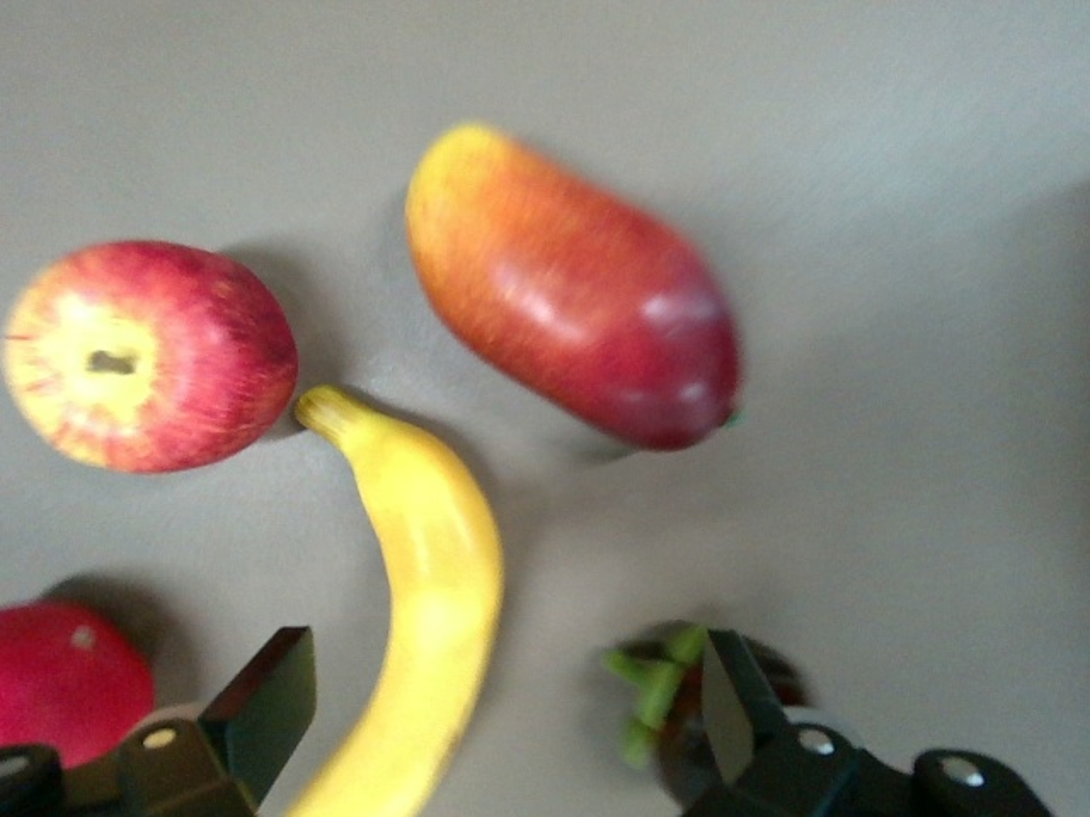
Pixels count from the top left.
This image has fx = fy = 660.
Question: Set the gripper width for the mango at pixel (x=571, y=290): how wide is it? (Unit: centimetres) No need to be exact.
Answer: approximately 6 cm

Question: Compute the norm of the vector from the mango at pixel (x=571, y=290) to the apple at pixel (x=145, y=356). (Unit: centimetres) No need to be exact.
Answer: approximately 12 cm

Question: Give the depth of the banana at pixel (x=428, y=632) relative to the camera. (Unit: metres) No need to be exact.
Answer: approximately 0.21 m

